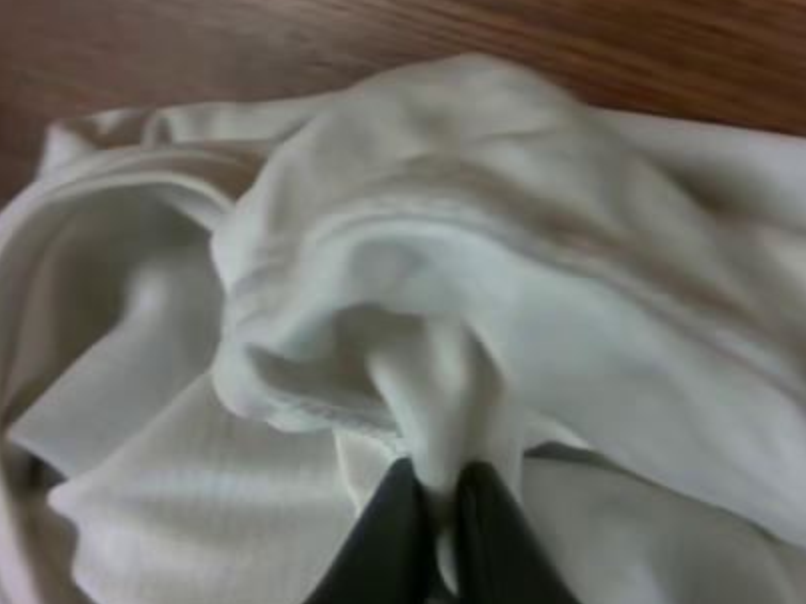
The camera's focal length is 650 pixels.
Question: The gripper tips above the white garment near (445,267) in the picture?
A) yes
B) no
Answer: B

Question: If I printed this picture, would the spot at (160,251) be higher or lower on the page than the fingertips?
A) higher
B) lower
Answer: A

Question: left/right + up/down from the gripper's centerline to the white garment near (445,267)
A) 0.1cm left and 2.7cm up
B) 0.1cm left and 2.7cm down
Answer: A

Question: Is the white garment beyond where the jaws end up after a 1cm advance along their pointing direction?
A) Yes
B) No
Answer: A

